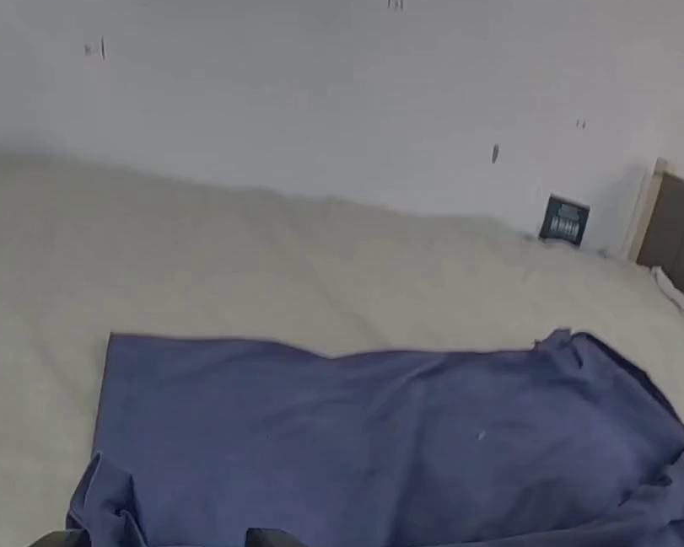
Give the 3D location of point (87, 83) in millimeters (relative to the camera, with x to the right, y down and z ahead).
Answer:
(-516, -435, 887)

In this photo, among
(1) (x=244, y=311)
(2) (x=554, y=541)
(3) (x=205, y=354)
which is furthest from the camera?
(1) (x=244, y=311)

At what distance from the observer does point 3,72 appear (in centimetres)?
81.3

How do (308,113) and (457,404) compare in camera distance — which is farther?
(308,113)

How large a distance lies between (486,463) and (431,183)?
93.8 cm

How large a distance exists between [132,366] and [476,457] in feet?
0.901

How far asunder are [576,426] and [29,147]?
111.7cm

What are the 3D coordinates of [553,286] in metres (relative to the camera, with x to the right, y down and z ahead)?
(0.396, 0.015, 0.856)

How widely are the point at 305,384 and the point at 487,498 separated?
0.544ft

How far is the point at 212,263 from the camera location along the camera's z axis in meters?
0.544

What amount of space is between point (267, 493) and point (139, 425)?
0.096 metres

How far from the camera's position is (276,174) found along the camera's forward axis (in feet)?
3.576

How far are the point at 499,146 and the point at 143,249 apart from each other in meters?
0.999

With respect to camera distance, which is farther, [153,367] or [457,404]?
[457,404]

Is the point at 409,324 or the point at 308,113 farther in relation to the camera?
the point at 308,113

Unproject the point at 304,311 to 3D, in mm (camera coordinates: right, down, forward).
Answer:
(-38, 38, 489)

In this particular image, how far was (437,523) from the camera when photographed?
28.2 cm

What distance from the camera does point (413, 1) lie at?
1023mm

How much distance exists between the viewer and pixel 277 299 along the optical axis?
0.498 metres

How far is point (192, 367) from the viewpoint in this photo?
35.3 centimetres

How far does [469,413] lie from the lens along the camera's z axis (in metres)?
0.399

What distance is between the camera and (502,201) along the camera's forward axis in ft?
4.227

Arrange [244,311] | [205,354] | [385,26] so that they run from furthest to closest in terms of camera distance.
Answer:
[385,26], [244,311], [205,354]
